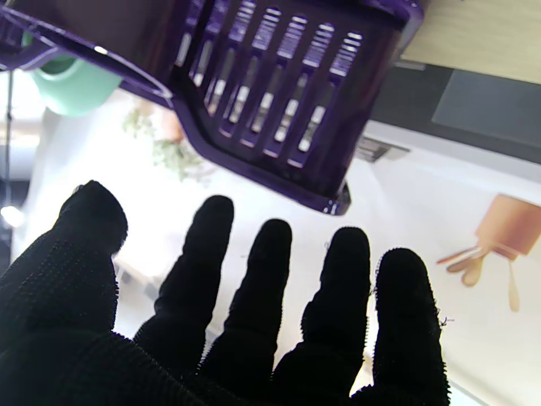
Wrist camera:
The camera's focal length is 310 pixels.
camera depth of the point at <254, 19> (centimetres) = 23.2
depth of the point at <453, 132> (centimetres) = 57.3
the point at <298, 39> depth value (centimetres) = 23.1
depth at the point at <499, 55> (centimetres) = 40.4
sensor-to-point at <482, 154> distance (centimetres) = 55.1
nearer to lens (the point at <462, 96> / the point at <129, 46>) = point at <129, 46>
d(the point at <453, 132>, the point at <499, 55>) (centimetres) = 18.2
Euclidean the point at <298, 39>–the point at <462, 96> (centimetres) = 44.3
